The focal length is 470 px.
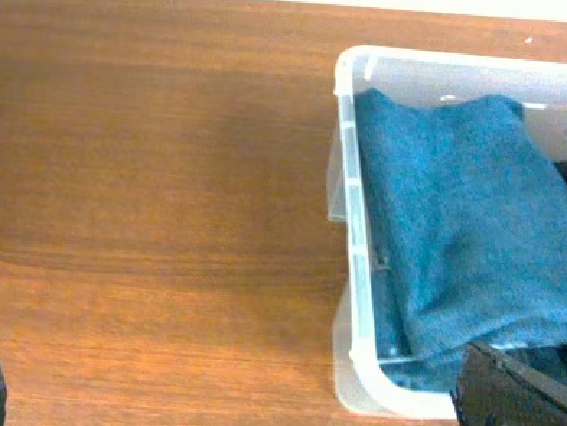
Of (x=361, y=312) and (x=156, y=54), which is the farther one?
(x=156, y=54)

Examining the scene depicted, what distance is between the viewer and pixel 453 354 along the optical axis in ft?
0.892

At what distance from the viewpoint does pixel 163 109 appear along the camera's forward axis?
50.4cm

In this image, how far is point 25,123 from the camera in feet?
1.539

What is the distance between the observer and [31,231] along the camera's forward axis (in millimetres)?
406

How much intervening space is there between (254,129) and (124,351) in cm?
26.3

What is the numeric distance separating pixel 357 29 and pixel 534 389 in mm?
603

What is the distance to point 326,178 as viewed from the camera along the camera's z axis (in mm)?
480

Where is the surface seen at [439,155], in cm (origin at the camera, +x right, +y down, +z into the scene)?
(11.6, -4.4, 36.4)

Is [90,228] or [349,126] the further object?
[90,228]

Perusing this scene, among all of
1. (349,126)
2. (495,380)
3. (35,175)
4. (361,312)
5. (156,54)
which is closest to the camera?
(495,380)

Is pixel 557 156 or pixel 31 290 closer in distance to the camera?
pixel 31 290

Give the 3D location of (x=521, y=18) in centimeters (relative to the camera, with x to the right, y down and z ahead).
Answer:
(32.2, -26.6, 66.6)

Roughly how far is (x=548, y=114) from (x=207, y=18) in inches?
15.88

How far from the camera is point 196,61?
0.549 meters

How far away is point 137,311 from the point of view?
0.382 metres

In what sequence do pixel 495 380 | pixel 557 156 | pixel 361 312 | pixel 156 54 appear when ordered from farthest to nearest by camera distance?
pixel 156 54 → pixel 557 156 → pixel 361 312 → pixel 495 380

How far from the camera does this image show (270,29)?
0.595 meters

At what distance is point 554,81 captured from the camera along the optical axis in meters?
0.406

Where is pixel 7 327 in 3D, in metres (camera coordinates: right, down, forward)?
(-0.224, 0.093, 0.360)

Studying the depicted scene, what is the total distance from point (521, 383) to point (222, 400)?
311mm

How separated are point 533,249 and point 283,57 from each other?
361mm

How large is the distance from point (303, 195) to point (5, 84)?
1.174 ft
